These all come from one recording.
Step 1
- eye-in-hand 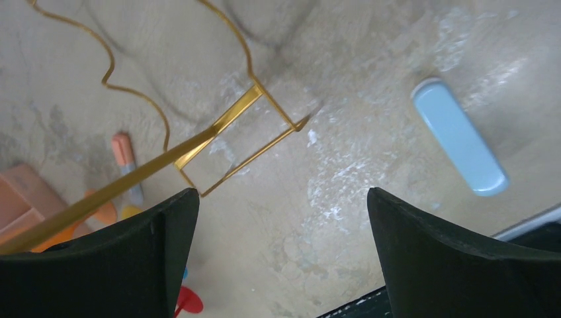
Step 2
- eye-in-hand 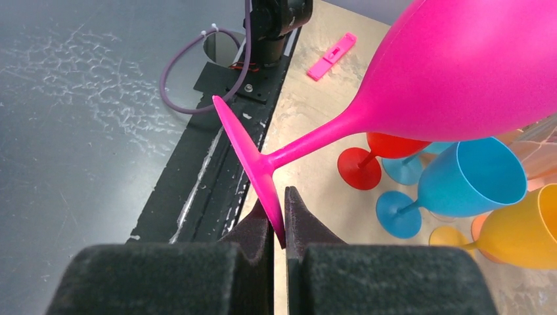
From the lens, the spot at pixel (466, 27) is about 10.2 cm away.
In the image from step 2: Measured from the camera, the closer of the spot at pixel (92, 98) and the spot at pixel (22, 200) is the spot at pixel (22, 200).
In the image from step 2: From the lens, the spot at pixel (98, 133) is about 37.9 cm away.
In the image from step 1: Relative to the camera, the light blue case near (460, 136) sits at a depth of 22.6 cm.
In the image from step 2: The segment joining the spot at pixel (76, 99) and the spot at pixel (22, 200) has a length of 15.1 cm.
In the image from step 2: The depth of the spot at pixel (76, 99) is 39.6 cm.
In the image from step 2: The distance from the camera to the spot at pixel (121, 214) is 33.8 cm.
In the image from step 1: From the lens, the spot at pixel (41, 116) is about 46.2 cm away.
